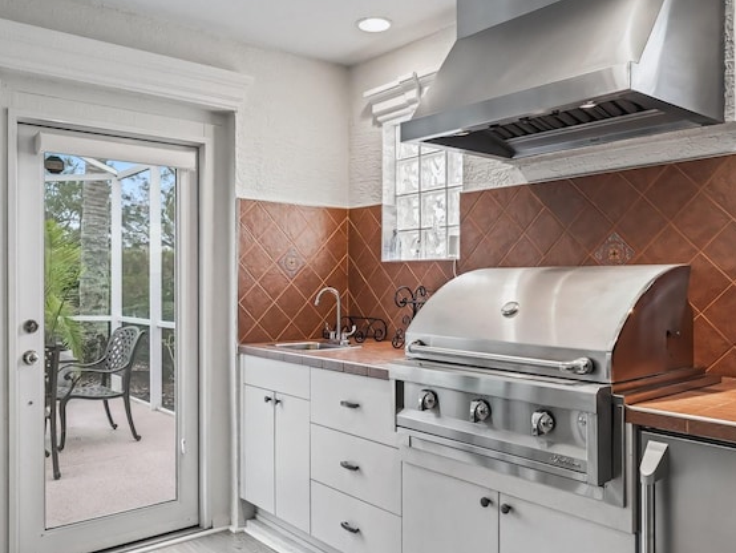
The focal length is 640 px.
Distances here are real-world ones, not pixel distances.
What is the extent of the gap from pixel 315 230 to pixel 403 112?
2.54ft

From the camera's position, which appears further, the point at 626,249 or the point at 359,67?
the point at 359,67

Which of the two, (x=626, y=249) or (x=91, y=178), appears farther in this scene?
(x=91, y=178)

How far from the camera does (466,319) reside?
7.11 ft

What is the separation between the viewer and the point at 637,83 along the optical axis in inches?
66.1

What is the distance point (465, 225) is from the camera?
2.93 metres

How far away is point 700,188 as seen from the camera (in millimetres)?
2123

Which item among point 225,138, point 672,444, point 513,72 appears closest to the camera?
point 672,444

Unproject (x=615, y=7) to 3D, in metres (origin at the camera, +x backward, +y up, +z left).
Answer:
(-1.90, 0.79, -0.73)

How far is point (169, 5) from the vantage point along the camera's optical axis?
284cm

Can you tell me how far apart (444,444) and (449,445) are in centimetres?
2

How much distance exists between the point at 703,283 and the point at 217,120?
2.31m

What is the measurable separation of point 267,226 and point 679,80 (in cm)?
206

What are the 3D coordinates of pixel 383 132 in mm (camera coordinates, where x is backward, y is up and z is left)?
(-3437, 765, -81)

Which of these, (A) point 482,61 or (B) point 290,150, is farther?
(B) point 290,150

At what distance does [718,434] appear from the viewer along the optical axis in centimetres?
147

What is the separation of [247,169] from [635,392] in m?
2.18

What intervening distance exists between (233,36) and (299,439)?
1.95m

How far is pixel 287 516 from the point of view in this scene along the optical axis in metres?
2.89

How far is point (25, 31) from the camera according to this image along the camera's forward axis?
2.57 meters

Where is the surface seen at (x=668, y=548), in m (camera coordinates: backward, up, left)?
(-1.57, -0.67, -0.74)

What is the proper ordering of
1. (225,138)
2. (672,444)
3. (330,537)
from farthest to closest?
(225,138), (330,537), (672,444)

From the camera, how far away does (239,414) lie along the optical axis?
3202mm
